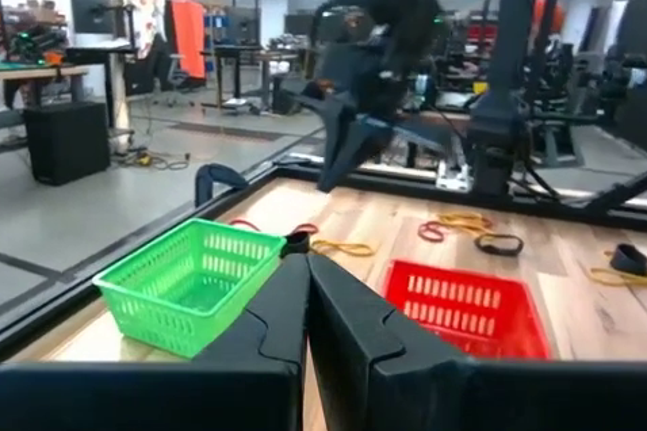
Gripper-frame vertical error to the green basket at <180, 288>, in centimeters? down by 18.1 cm
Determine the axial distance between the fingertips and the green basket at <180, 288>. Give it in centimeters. approximately 29.1 cm
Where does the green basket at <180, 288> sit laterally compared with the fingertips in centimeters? left by 10.1 cm
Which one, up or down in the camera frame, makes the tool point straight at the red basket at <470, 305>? down
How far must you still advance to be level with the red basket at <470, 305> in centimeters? approximately 23.3 cm
